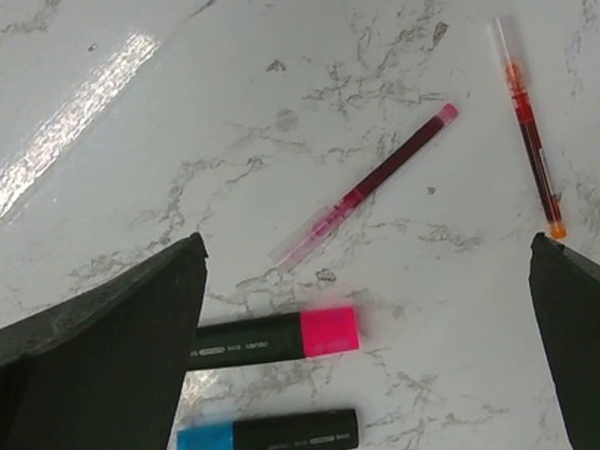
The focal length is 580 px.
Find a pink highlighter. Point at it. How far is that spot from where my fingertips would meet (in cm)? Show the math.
Where the fingertips would meet: at (365, 253), depth ≈ 14.9 cm
Pink highlighter: at (274, 334), depth ≈ 33.0 cm
Ahead = object depth - fingertip depth = 33.0 - 14.9 = 18.1 cm
Right of the fingertips ≈ -5.4 cm
Down from the fingertips ≈ 7.2 cm
Straight-line distance = √(ahead² + right² + down²) = √(18.1² + (-5.4)² + 7.2²) = 20.2 cm
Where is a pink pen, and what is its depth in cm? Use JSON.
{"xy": [369, 188], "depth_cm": 34.2}
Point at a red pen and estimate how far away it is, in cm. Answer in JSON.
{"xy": [527, 127], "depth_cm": 35.3}
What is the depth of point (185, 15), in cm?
33.0
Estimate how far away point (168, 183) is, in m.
0.333
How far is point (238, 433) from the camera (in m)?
0.333
